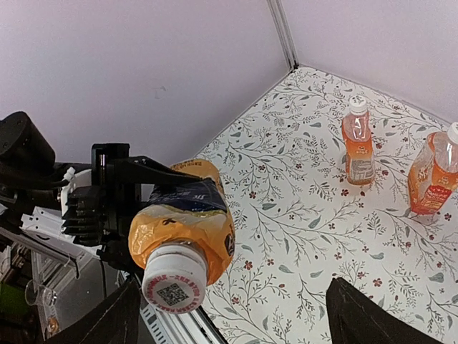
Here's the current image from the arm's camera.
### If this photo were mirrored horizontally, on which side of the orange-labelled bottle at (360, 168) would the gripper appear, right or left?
right

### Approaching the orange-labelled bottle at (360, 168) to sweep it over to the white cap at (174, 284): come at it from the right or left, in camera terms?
right

